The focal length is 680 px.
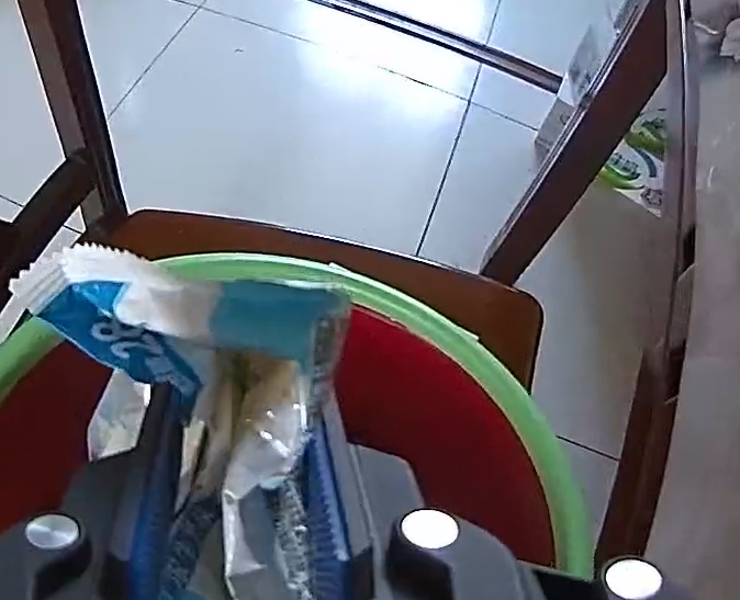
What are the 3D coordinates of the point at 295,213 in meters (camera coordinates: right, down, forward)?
(-0.121, -0.142, 1.099)

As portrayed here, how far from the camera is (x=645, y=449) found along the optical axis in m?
0.253

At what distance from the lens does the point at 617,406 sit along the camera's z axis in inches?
41.08

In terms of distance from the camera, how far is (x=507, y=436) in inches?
10.49

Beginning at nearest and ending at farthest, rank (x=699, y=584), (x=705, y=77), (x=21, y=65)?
(x=699, y=584) → (x=705, y=77) → (x=21, y=65)

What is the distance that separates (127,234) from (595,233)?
0.908 m

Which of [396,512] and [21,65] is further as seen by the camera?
[21,65]

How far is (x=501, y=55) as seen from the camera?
1.395 m

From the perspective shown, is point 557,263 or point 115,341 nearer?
point 115,341

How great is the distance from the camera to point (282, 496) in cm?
10.2

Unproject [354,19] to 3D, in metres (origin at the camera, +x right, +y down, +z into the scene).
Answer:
(-0.021, -0.595, 1.355)

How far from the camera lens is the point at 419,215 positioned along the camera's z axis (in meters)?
1.147

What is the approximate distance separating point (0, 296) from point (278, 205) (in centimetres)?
69.8

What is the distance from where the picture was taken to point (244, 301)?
10.4 cm

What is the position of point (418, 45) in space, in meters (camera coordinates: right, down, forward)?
(0.115, -0.530, 1.354)

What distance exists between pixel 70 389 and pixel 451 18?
1.376 metres

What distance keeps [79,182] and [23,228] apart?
2.57 inches

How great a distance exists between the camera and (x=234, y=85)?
3.938 ft

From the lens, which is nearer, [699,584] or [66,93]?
[699,584]

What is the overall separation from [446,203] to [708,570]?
102.4 cm

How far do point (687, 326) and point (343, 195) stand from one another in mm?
916

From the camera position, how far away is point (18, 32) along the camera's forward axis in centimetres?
116.7

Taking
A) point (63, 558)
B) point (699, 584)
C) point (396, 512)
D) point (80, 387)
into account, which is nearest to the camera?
point (63, 558)
